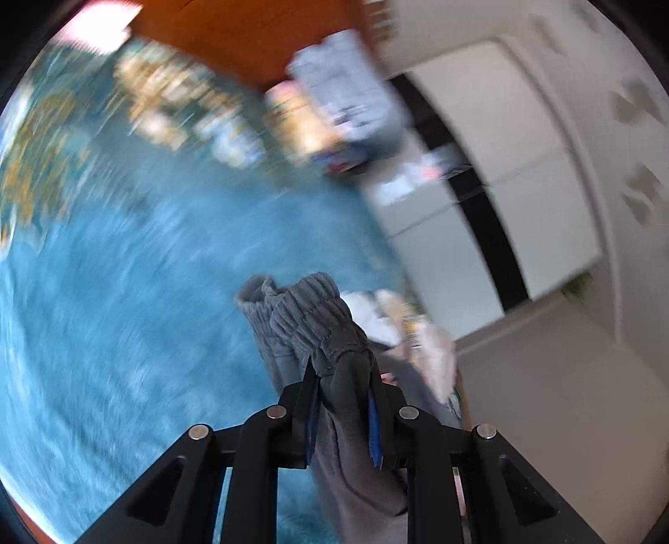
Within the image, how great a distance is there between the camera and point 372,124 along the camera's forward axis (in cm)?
71.6

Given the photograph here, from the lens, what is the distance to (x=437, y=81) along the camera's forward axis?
1338 millimetres

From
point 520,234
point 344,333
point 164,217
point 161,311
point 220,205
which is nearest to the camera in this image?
point 344,333

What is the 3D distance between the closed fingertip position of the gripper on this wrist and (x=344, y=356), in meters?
0.033

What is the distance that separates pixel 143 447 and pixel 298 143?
0.988 metres

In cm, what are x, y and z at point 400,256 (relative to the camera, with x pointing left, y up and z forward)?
(-47.2, 26.5, 190.5)

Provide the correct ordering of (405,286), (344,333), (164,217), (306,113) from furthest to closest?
(405,286), (306,113), (164,217), (344,333)

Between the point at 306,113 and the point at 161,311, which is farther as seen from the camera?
the point at 306,113

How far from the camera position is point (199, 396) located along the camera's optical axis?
0.182 m

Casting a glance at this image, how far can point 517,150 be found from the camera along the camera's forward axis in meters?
1.371

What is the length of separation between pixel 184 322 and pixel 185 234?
0.107 meters

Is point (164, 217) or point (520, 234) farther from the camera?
point (520, 234)

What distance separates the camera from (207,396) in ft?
0.619

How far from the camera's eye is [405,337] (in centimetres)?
54.6

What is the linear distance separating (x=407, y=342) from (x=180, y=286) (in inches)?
17.99

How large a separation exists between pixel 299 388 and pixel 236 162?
0.479 metres

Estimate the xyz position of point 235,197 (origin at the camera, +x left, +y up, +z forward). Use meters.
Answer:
(0.168, 0.153, 0.375)

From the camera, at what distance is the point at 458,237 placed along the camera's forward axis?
174.8 centimetres

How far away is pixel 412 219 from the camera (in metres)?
1.785

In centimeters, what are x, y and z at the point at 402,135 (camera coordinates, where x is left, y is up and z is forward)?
(-26.0, 63.7, 88.5)

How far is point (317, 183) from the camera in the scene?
0.863 metres

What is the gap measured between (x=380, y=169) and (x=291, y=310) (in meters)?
1.857

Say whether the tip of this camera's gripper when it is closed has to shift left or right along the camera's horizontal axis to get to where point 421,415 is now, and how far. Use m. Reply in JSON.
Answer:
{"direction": "right", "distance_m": 0.027}

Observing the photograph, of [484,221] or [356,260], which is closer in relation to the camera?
[356,260]

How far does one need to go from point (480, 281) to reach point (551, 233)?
2.572 feet

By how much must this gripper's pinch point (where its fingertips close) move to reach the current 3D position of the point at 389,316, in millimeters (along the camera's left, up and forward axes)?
(-122, -25, 467)

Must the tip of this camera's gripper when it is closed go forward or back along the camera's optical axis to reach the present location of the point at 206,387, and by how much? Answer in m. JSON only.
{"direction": "forward", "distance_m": 0.063}
